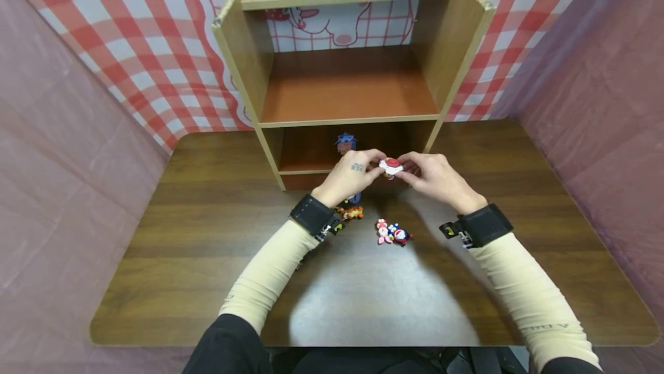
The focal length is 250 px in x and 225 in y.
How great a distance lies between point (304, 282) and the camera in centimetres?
49.2

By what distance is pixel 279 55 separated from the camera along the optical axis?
0.577m

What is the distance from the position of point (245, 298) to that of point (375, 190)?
391mm

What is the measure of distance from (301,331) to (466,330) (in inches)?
11.45

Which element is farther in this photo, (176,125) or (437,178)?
(176,125)

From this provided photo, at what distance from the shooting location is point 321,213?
39.8 centimetres

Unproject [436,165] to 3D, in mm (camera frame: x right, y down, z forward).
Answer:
(184, -38, 421)

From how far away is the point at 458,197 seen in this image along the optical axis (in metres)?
0.403

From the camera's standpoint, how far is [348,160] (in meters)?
0.438

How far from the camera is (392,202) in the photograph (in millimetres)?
595

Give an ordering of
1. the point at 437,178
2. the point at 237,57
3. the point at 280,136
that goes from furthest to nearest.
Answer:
the point at 280,136, the point at 437,178, the point at 237,57

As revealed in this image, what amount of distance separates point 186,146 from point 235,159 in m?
0.163

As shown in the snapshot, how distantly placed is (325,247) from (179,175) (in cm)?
45.1

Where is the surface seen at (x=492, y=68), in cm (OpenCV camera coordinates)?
(39.3, -30.8, 59.7)

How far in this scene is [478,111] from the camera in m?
0.706

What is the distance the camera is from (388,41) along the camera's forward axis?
0.551m

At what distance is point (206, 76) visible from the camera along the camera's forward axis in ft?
1.948

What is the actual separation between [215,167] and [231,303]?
453mm

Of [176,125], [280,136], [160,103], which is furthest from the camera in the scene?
[176,125]

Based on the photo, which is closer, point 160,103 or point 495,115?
point 160,103

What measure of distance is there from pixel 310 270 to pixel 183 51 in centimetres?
58.6

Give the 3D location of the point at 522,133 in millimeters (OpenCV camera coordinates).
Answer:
(558, -166, 714)

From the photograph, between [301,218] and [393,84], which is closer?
[301,218]
